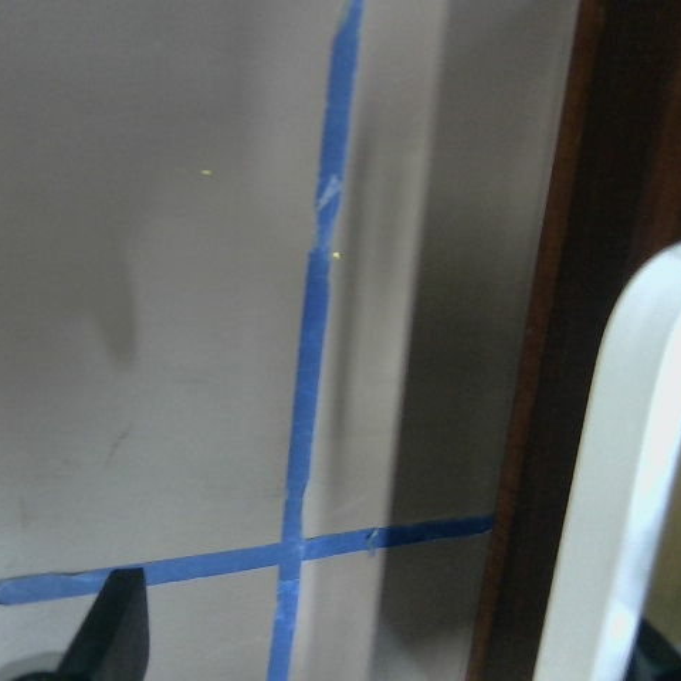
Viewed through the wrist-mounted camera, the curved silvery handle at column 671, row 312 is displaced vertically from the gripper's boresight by 66 mm up.
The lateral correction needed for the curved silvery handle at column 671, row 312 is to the right.
